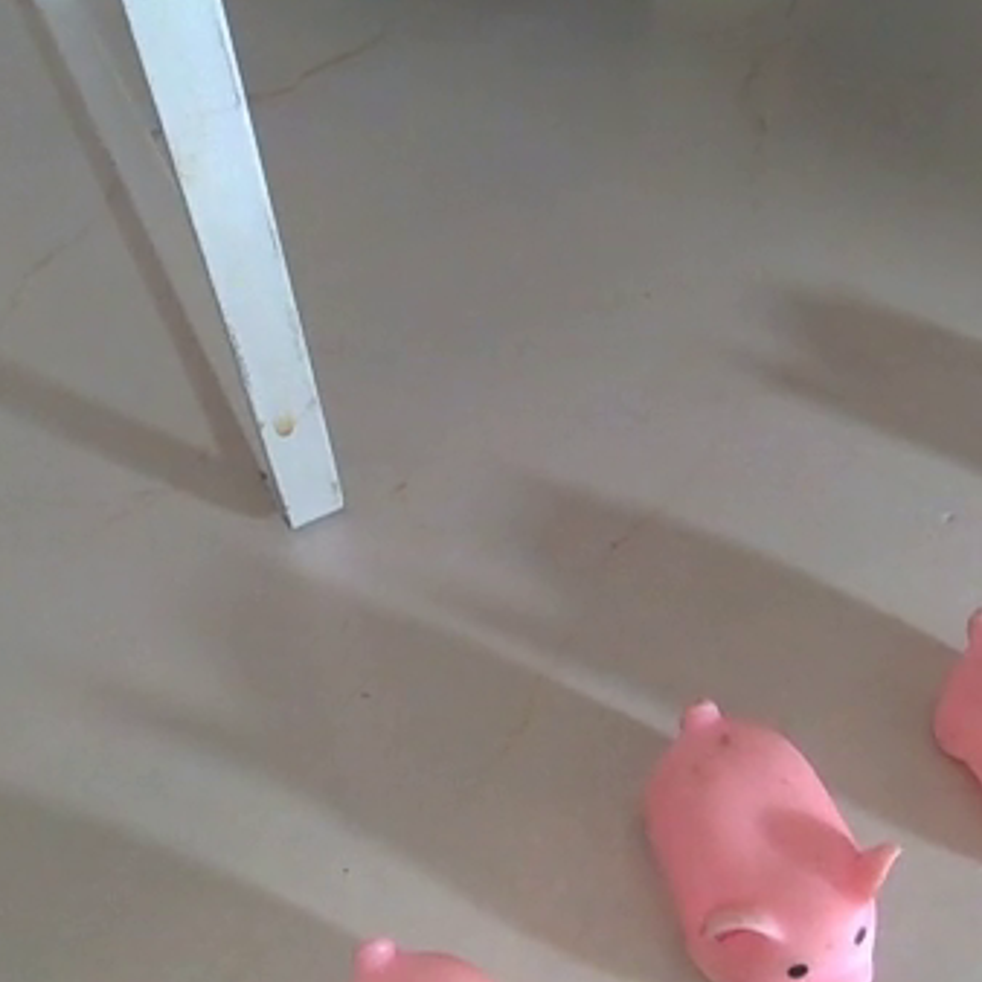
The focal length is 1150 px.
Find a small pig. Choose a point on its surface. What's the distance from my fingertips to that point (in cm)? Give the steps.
Where the fingertips would meet: at (520, 897), depth ≈ 9.4 cm
Small pig: at (774, 887), depth ≈ 16.8 cm
Forward = object depth - fingertip depth = 16.8 - 9.4 = 7.4 cm
Right of the fingertips ≈ 3.9 cm
Down from the fingertips ≈ 2.6 cm
Straight-line distance = √(forward² + right² + down²) = √(7.4² + 3.9² + 2.6²) = 8.8 cm
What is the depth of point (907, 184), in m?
0.287
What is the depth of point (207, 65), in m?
0.145
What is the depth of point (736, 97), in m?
0.305
